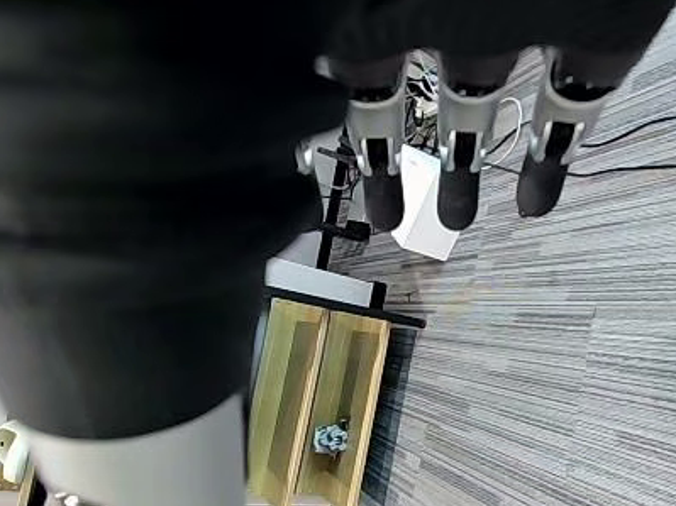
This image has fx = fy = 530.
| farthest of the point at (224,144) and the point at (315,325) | the point at (315,325) |
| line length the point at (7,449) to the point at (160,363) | 52.8 inches |
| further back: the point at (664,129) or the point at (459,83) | the point at (664,129) |
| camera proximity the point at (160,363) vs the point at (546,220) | the point at (160,363) |
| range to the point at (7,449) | 44.5 inches |
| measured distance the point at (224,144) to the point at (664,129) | 39.0 inches |
